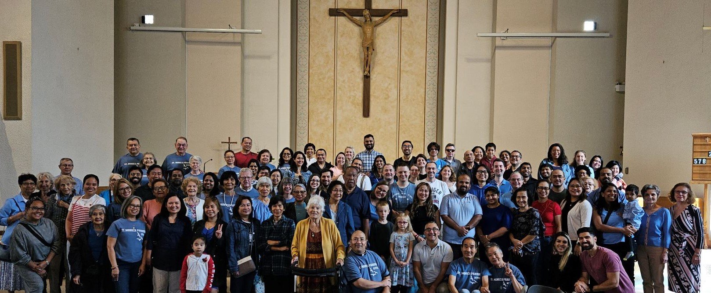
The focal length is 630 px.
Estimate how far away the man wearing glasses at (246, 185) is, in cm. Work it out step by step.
Opposite edges: (247, 167), (247, 196)
Actual size: about 27.0 cm
Size in the image = 196 - 167 = 29 px
Depth = focal length * actual size / size in the image = 630 * 27.0 / 29 = 586.6 cm
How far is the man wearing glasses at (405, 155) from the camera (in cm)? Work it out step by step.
Opposite edges: (407, 140), (395, 167)
Actual size: about 35.3 cm
Size in the image = sqrt((407 - 395)^2 + (167 - 140)^2) = 30 px
Depth = focal length * actual size / size in the image = 630 * 35.3 / 30 = 741.3 cm
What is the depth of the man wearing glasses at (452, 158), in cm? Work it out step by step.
Opposite edges: (447, 144), (456, 170)
Actual size: about 35.1 cm
Size in the image = sqrt((456 - 447)^2 + (170 - 144)^2) = 28 px
Depth = focal length * actual size / size in the image = 630 * 35.1 / 28 = 789.8 cm
